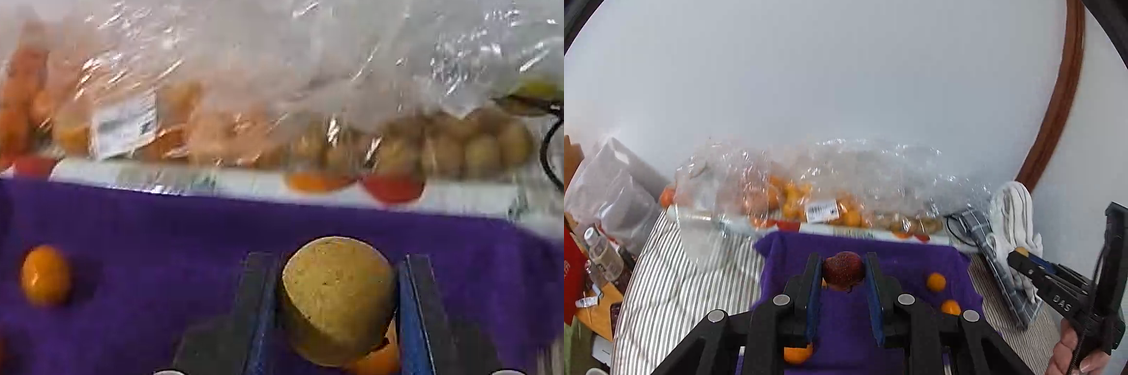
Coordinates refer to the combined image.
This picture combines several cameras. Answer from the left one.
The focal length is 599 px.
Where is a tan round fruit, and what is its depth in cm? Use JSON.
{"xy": [336, 299], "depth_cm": 10.8}
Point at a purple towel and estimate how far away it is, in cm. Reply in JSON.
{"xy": [153, 266], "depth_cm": 33.2}
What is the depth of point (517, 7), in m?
0.31
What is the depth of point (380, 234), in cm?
30.9
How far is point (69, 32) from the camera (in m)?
0.43
